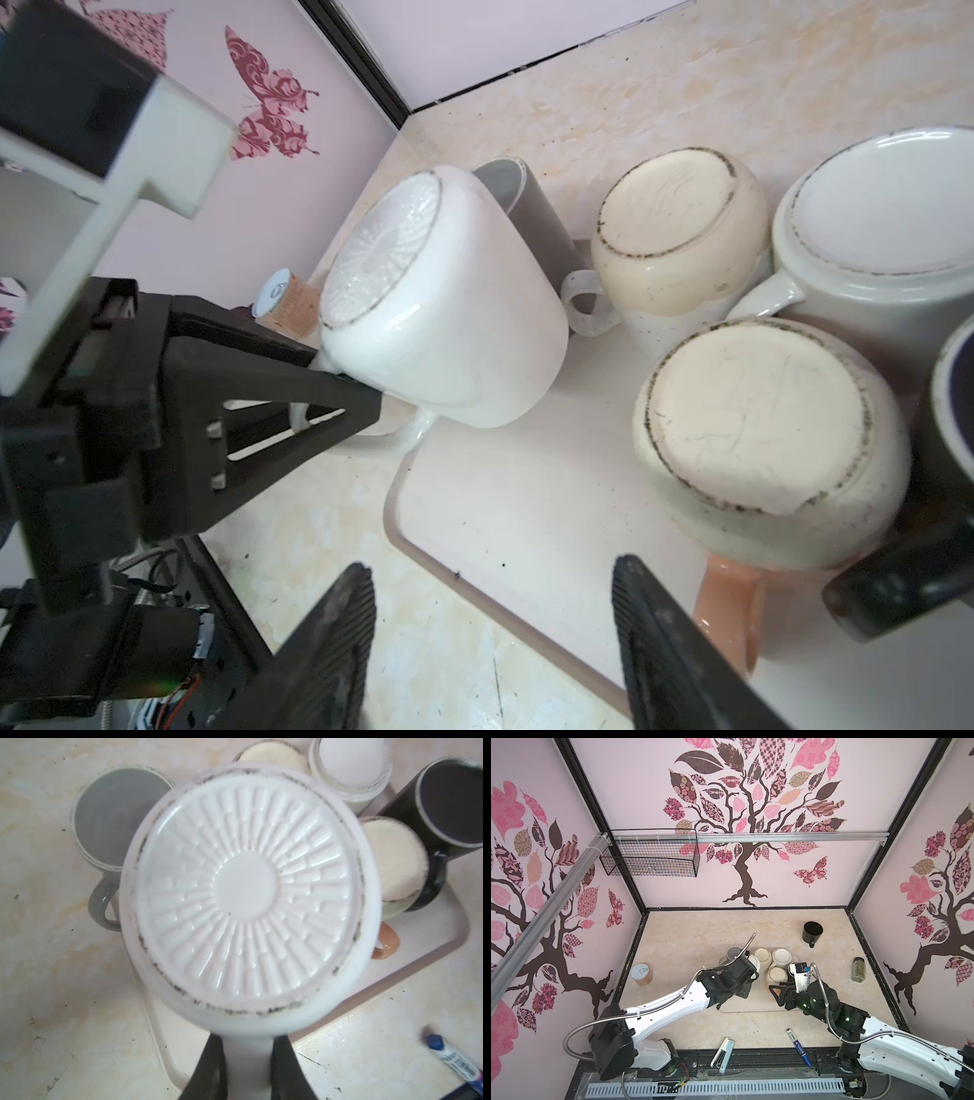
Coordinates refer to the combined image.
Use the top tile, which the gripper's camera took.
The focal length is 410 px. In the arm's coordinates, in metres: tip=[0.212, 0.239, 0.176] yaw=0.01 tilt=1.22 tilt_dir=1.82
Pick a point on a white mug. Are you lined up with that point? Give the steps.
White mug: pixel (448, 303)
Where the gripper would land if lowered vertically: (669, 641)
Error right in the picture ≈ -0.009 m
Error up in the picture ≈ 0.080 m
Picture right, in the arm's axes = (cos(yaw), sin(yaw)) = (cos(0.01), sin(0.01)) = (1.000, 0.010)
Picture up, in the arm's axes = (-sin(yaw), cos(yaw)) = (-0.010, 1.000)
Move = error right × picture right + error up × picture up = -0.009 × (1.000, 0.010) + 0.080 × (-0.010, 1.000) = (-0.010, 0.080) m
New position = tip + move = (0.212, 0.239) + (-0.010, 0.080) = (0.202, 0.319) m
Length of the move = √((-0.010)² + 0.080²) = 0.081 m
Lined up (within 0.02 m)? 0.081 ≥ 0.02, so no
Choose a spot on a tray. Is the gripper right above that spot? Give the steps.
Tray: pixel (493, 505)
Where the gripper would land if lowered vertically: (669, 641)
Error right in the picture ≈ -0.099 m
Error up in the picture ≈ 0.080 m
Picture right, in the arm's axes = (cos(yaw), sin(yaw)) = (cos(0.01), sin(0.01)) = (1.000, 0.010)
Picture up, in the arm's axes = (-sin(yaw), cos(yaw)) = (-0.010, 1.000)
Move = error right × picture right + error up × picture up = -0.099 × (1.000, 0.010) + 0.080 × (-0.010, 1.000) = (-0.100, 0.079) m
New position = tip + move = (0.212, 0.239) + (-0.100, 0.079) = (0.112, 0.318) m
Length of the move = √((-0.100)² + 0.079²) = 0.127 m
Lined up (within 0.02 m)? 0.127 ≥ 0.02, so no
